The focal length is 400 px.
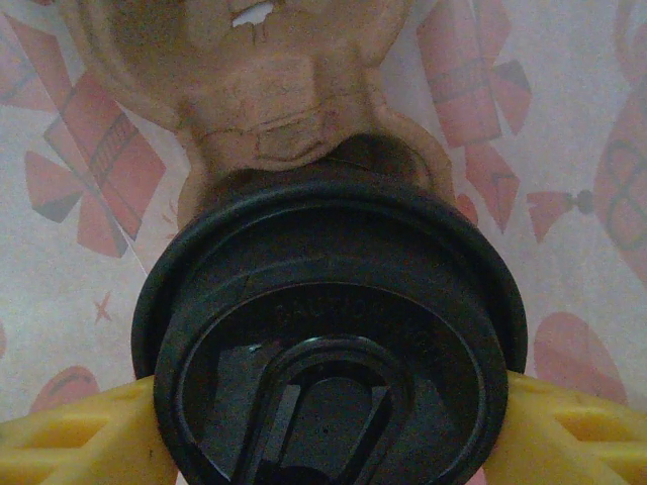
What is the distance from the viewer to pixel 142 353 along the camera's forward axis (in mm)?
87

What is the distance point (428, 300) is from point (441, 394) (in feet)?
0.068

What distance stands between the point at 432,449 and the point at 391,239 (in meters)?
0.043

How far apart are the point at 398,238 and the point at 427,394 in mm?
29

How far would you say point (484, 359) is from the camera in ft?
0.229

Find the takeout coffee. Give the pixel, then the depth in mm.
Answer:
[329,344], 67 mm

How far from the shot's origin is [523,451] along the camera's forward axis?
0.231ft

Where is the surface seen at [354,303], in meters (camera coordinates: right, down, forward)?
(0.005, 0.010, 0.067)

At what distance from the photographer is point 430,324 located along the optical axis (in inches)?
2.67

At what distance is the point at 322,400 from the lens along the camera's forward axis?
2.84 inches

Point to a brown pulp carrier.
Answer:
(253, 81)

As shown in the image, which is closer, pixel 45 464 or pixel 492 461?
pixel 45 464

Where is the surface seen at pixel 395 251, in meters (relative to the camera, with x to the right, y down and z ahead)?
(0.012, 0.001, 0.070)

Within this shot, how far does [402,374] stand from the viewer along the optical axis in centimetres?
7.0

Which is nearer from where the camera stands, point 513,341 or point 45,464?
point 45,464

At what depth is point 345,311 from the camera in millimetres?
67

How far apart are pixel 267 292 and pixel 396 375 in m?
0.028

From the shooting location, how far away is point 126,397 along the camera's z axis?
0.255 feet
